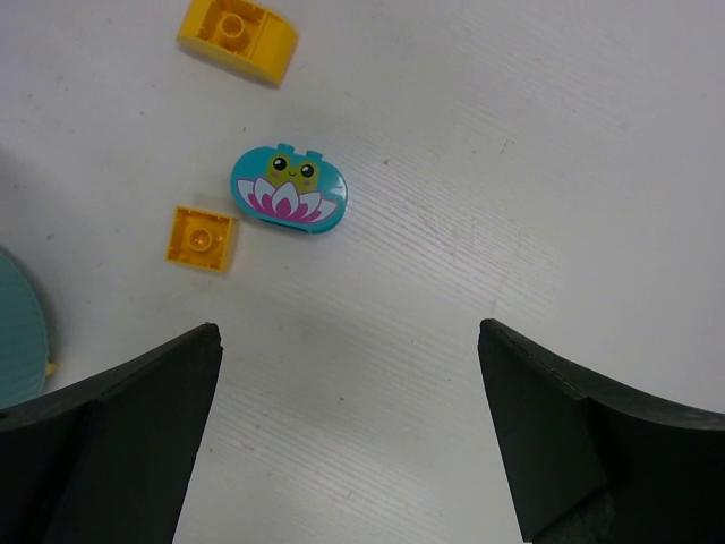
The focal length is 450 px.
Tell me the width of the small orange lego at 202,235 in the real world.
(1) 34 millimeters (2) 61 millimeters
(1) 34 millimeters
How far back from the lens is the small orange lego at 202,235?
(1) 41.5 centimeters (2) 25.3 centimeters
(2) 25.3 centimeters
